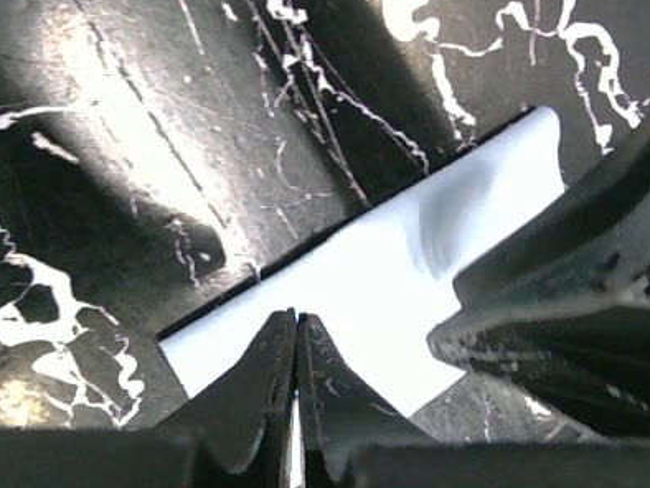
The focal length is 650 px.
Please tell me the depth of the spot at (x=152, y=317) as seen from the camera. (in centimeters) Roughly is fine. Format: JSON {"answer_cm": 17}
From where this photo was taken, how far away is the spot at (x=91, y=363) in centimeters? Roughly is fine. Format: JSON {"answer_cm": 16}
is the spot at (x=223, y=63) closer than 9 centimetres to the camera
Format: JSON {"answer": false}
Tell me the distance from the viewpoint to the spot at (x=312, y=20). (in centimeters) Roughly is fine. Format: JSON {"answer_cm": 16}
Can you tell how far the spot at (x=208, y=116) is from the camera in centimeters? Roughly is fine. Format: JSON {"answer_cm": 16}
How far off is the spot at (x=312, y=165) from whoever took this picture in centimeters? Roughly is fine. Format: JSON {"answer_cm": 18}
